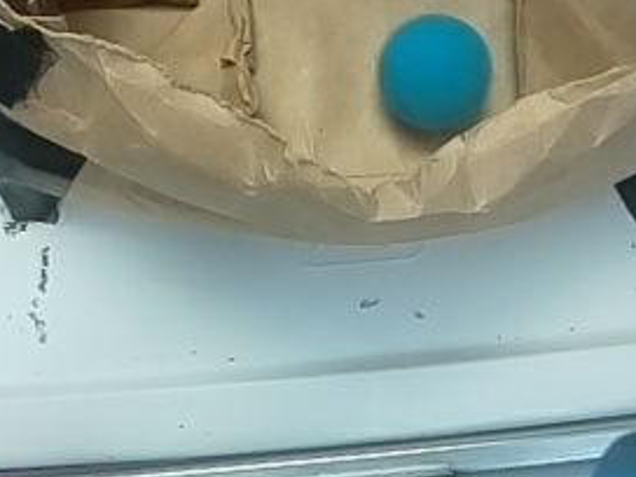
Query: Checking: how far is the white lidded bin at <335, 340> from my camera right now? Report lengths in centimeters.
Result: 29.9 cm.
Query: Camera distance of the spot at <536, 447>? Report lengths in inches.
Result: 11.7 in.
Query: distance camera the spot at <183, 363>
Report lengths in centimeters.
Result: 29.6 cm.
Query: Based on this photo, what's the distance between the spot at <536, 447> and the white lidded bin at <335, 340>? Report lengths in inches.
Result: 3.4 in.
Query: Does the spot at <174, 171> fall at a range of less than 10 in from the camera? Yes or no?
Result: Yes.
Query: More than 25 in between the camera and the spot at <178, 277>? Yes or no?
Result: No.
